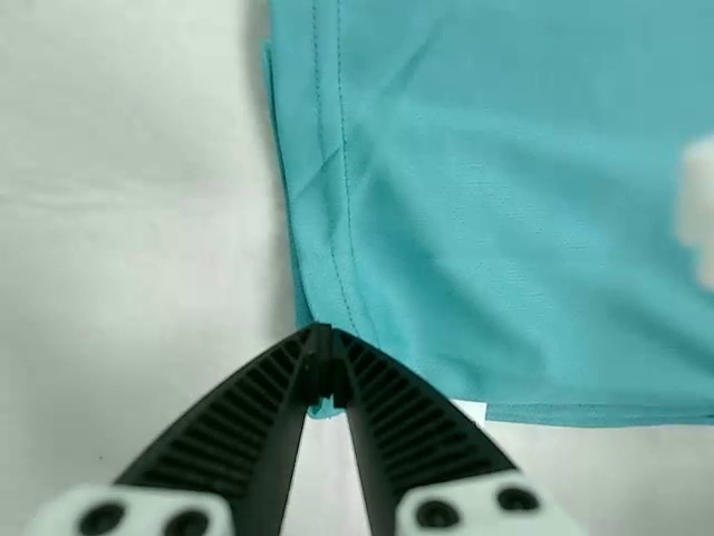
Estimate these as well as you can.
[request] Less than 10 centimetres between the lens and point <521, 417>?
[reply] Nope
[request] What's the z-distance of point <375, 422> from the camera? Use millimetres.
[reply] 95
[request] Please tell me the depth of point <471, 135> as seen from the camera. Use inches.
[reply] 6.5
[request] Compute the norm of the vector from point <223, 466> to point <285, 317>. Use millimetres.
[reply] 103
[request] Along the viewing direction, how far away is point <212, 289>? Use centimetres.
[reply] 18.5
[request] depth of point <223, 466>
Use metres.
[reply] 0.085
